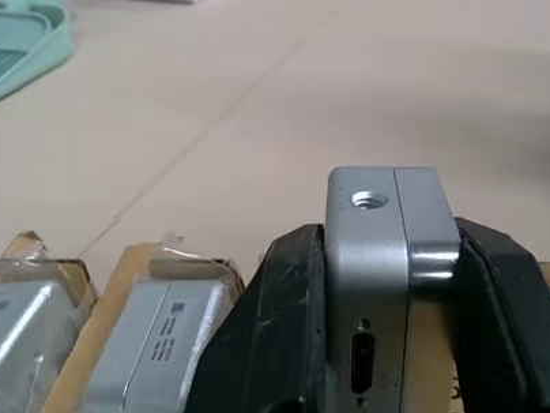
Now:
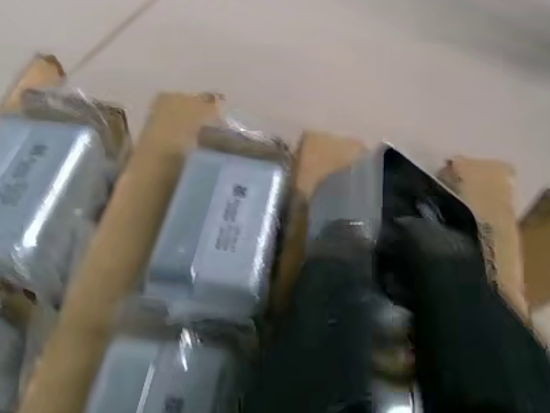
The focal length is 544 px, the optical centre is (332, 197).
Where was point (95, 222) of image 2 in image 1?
[58, 369]
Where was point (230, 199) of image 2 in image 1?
[169, 316]
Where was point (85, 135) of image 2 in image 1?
[46, 287]
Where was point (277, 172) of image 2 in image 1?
[217, 286]
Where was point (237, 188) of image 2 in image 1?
[176, 306]
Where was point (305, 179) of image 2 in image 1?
hidden
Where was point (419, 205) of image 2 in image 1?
moved
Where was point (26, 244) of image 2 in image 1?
out of view
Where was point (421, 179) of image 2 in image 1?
on the gripper
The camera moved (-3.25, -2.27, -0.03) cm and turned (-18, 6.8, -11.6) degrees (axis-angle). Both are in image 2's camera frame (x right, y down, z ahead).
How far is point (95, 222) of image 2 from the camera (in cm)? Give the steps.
Same point in image 1: (58, 369)
Lens distortion: small
Corrected for the turn = (58, 369) rotated by (18, -6.8, 11.6) degrees = (-31, 133)
Parallax in x = -31 - 95 = -126 px
Pixels from centre = -31 - 332 = -363 px
Depth = (focal length * move right - pixels from centre * move ahead) / parallax = (544 * (-3.25) - (-363) * (-0.03)) / (-126) = (-1768 - 10.89) / (-126) = -1778.89 / (-126) = 14.1 cm
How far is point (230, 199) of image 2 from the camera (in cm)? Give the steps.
Same point in image 1: (169, 316)
Lens distortion: small
Corrected for the turn = (169, 316) rotated by (18, -6.8, 11.6) degrees = (93, 102)
Parallax in x = 93 - 230 = -137 px
Pixels from centre = 93 - 332 = -239 px
Depth = (focal length * move right - pixels from centre * move ahead) / parallax = (544 * (-3.25) - (-239) * (-0.03)) / (-137) = (-1768 - 7.17) / (-137) = -1775.17 / (-137) = 13.0 cm
